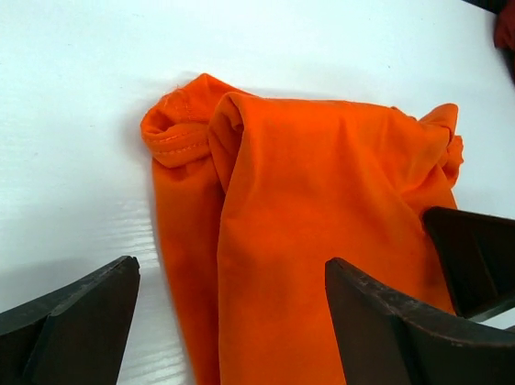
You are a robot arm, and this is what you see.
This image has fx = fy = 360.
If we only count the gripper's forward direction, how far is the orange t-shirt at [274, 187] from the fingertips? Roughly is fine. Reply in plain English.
5 centimetres forward.
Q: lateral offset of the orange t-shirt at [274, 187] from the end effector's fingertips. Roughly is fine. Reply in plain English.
2 centimetres right or so.
